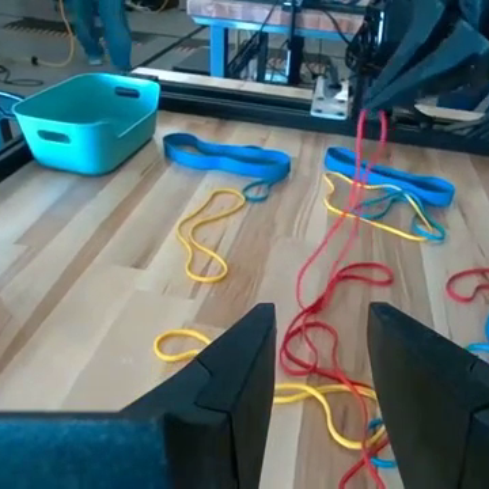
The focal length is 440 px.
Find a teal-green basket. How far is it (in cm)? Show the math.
Location: (116, 109)
Opposite edges: (32, 151), (158, 94)
Size in pixels = √((158 - 32)² + (151 - 94)²) = 138 px
Real size ≈ 15.8 cm
Depth = focal length × real size / size in pixels = 440 × 15.8 / 138 = 50.4 cm
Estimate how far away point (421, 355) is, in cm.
7.6
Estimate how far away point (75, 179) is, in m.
0.44
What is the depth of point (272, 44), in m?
2.80
